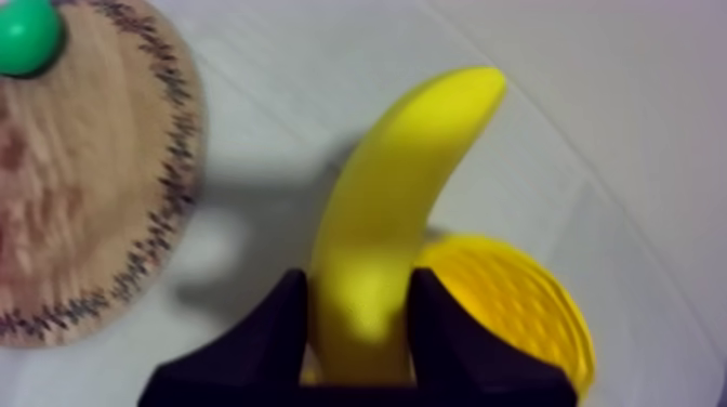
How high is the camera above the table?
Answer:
30.8 centimetres
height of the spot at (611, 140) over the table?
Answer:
4.1 centimetres
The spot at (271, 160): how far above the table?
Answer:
0.0 centimetres
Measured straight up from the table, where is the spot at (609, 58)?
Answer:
9.9 centimetres
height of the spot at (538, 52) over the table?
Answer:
4.4 centimetres
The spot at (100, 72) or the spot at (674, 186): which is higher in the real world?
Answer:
The spot at (674, 186)
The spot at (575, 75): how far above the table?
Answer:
5.8 centimetres
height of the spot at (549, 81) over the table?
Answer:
3.0 centimetres
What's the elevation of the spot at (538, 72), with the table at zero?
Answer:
2.8 centimetres
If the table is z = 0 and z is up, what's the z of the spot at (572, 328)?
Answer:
8.9 centimetres
